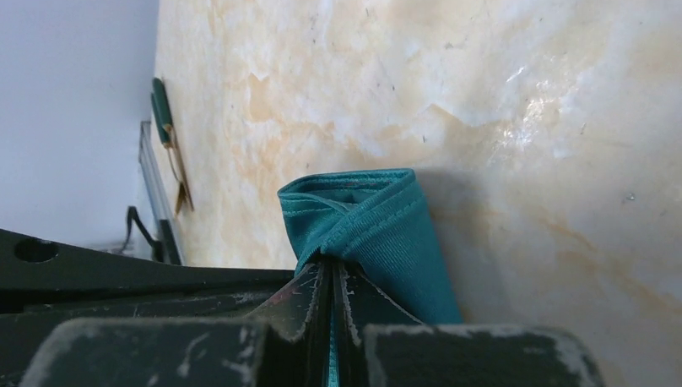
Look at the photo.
Estimate depth: point (536, 308). (Unit: inches) Leave out the unit.
=> 3.6
Estimate depth: point (160, 174). (Unit: inches) Leave out the unit.
=> 19.6
Estimate depth: point (550, 156). (Unit: inches) Leave out the unit.
=> 3.4
